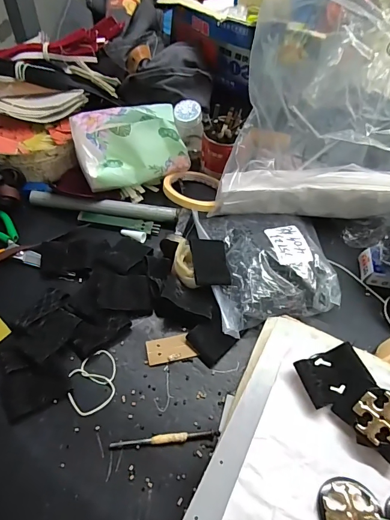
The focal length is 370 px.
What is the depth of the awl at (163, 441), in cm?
33.8
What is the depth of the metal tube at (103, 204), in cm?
50.2
